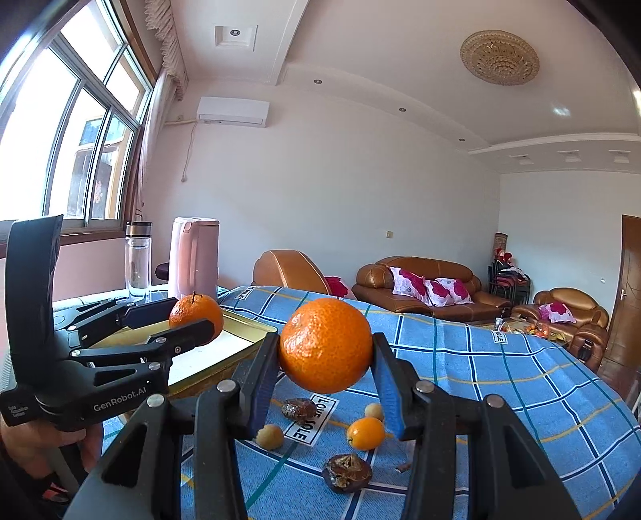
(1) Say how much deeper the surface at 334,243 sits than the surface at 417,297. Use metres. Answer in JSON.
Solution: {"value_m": 0.41}
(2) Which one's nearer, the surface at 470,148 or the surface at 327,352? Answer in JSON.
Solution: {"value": "surface at 327,352"}
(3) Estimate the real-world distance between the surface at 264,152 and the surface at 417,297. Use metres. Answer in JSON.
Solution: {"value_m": 2.27}
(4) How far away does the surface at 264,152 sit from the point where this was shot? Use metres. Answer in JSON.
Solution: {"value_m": 2.40}
